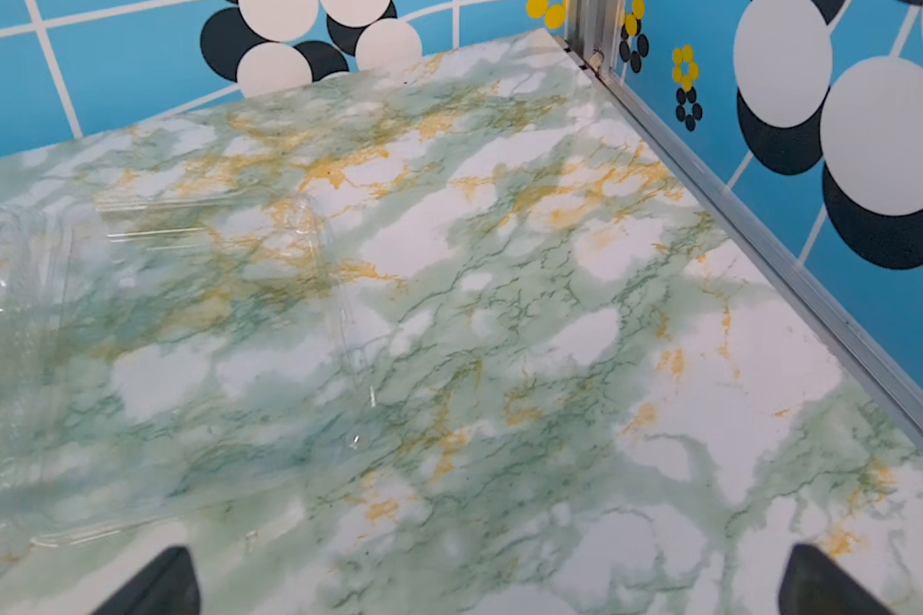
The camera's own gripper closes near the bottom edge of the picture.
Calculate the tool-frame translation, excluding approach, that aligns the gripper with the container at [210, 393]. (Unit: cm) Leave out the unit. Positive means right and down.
-12.4, 9.7
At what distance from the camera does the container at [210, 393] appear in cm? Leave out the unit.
27.8
